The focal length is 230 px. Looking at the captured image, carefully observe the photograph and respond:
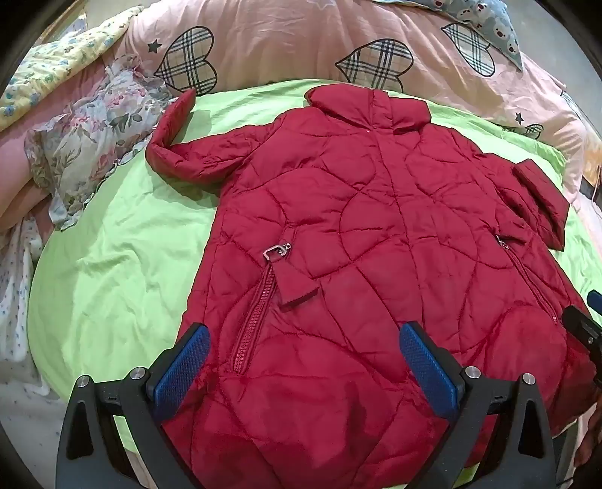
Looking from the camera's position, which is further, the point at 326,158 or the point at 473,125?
the point at 473,125

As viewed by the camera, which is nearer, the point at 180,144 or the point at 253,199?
the point at 253,199

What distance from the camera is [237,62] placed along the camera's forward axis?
1.481ft

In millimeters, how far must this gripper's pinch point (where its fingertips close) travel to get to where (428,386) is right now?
78

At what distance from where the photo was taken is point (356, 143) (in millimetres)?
377

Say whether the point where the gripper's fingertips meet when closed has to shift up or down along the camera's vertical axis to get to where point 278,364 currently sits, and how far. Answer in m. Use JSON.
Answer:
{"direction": "down", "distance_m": 0.065}

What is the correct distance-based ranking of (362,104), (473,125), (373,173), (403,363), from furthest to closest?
1. (473,125)
2. (362,104)
3. (373,173)
4. (403,363)

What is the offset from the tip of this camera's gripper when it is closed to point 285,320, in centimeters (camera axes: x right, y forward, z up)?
(-1.9, 9.9, -3.2)

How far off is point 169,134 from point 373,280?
0.452 meters

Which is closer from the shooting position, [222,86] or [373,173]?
[373,173]

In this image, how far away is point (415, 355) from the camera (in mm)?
94

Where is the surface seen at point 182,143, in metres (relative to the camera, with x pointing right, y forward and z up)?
(-0.266, 0.422, 0.240)

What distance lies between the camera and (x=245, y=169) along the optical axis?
33.4cm

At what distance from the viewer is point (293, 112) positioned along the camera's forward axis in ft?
1.310

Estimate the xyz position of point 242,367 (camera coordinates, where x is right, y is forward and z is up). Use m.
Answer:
(-0.056, 0.190, -0.103)

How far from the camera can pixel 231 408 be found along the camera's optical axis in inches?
6.34

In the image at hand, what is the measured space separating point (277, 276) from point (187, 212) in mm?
212

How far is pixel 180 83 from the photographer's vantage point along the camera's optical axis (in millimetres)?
480

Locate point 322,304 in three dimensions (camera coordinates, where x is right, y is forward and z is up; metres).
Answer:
(0.019, 0.239, -0.053)

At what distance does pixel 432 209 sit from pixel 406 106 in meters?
0.294

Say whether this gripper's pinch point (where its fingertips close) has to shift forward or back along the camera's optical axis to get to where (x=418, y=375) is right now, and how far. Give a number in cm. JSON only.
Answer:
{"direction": "back", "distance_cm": 4.3}

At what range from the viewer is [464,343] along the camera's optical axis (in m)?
0.210

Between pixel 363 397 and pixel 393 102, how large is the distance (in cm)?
55.3

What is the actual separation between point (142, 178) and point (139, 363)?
0.385m

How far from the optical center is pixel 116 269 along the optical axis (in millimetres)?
294

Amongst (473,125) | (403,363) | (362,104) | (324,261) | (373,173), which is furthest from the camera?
(473,125)

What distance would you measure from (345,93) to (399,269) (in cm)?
39.9
